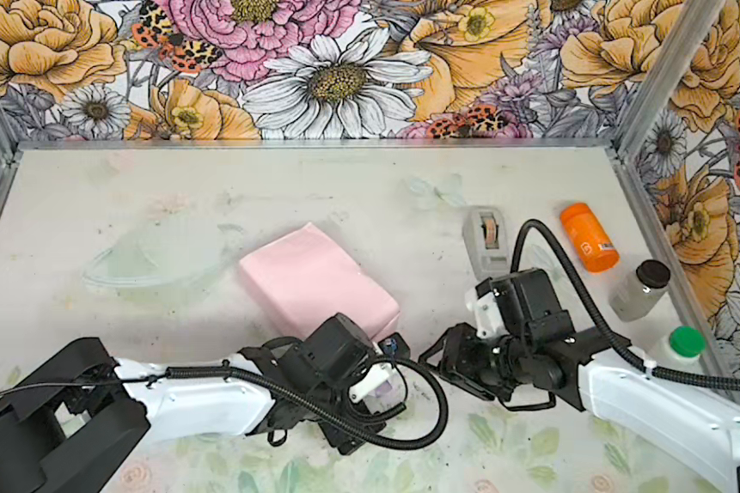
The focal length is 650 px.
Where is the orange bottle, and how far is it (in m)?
(596, 252), 1.032 m
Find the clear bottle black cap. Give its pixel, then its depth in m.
(652, 273), 0.923 m
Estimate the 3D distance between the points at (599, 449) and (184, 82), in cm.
87.4
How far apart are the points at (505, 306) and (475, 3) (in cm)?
55.4
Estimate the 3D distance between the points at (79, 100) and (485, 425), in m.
0.888
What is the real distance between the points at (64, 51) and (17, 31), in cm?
7.9
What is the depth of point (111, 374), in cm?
51.1
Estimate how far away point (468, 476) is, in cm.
85.5
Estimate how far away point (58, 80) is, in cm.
118.6
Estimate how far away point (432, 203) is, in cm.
116.2
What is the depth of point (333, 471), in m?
0.854
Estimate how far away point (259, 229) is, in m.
1.121
